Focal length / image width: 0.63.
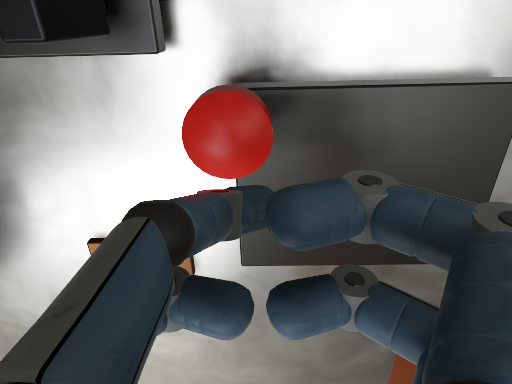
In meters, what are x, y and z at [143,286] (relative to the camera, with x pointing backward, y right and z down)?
(-0.061, -0.021, 0.018)

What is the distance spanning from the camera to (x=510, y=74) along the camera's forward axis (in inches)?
8.67

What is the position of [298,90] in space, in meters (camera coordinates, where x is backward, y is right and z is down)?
(-0.198, 0.026, -0.061)

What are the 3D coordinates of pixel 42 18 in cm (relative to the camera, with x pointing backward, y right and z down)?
(-12.1, -7.9, -6.4)

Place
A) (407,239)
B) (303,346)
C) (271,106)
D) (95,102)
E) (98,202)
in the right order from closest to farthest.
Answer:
(407,239)
(271,106)
(95,102)
(98,202)
(303,346)

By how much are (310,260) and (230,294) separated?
6.49 inches

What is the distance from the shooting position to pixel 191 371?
37.8cm

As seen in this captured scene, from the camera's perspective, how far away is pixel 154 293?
0.06 metres

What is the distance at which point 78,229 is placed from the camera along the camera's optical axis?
0.937 ft

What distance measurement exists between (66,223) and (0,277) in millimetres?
102

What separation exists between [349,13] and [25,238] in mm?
316

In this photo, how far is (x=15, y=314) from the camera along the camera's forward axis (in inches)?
13.27

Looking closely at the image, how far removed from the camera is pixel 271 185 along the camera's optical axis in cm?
22.9

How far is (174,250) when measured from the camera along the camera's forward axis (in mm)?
79

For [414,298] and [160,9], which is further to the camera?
[160,9]

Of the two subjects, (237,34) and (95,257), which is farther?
(237,34)

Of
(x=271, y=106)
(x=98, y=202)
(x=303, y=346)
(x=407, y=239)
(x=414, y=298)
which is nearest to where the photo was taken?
(x=407, y=239)

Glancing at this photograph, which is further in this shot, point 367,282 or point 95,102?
point 95,102

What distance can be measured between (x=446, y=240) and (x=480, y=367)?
38mm

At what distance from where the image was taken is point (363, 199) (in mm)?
87

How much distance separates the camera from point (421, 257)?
0.271ft

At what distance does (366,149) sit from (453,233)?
0.15 meters

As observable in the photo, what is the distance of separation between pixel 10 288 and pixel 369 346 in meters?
0.37
